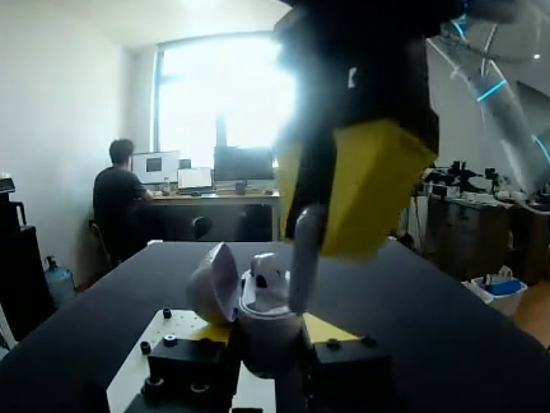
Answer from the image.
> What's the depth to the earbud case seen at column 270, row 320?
approx. 0.09 m
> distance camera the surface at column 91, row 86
approx. 1.98 m
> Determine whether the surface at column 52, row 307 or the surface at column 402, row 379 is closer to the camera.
the surface at column 402, row 379
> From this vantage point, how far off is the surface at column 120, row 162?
approx. 1.97 m
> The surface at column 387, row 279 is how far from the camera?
approx. 0.44 m
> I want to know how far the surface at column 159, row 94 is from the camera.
approx. 2.80 m
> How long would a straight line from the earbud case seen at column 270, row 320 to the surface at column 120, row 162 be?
approx. 2.32 m
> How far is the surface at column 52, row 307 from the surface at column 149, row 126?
approx. 2.29 m
